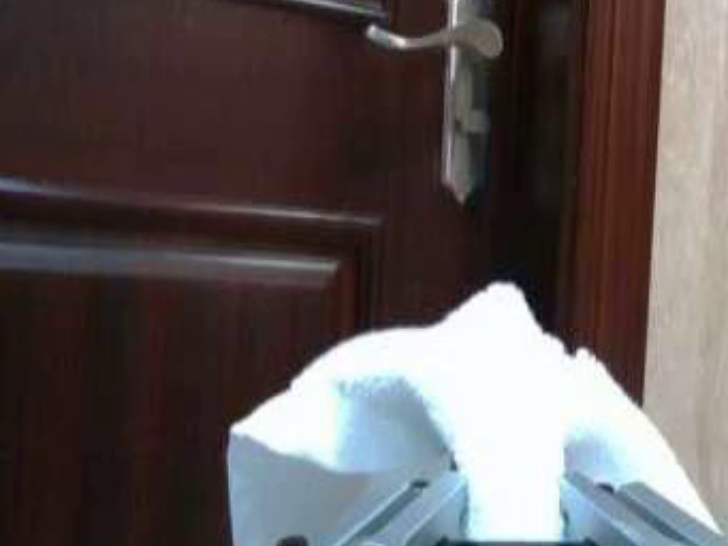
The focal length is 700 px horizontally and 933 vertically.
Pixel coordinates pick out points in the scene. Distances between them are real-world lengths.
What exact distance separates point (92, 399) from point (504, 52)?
0.394 m

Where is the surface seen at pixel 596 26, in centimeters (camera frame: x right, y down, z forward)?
(18.1, -14.5, 52.0)

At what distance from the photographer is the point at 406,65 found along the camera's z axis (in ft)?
1.935

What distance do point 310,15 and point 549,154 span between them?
0.213 metres

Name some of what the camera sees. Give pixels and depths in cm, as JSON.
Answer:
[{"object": "cloth", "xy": [451, 393], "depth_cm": 19.2}]

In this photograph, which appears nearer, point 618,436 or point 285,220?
point 618,436

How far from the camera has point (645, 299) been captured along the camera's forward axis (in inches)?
20.94

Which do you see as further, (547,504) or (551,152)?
(551,152)

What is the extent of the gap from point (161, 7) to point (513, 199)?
307mm

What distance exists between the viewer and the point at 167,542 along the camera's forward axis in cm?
57.6

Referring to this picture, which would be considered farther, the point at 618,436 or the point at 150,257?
the point at 150,257

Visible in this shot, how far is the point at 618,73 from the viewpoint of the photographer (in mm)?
518

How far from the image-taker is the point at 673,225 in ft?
1.828

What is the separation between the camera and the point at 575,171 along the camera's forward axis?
53.5 cm

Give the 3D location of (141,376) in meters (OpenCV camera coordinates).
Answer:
(-0.165, 0.058, 0.560)

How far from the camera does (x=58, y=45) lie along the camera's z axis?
531mm

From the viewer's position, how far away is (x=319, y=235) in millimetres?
582

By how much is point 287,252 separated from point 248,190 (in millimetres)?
47
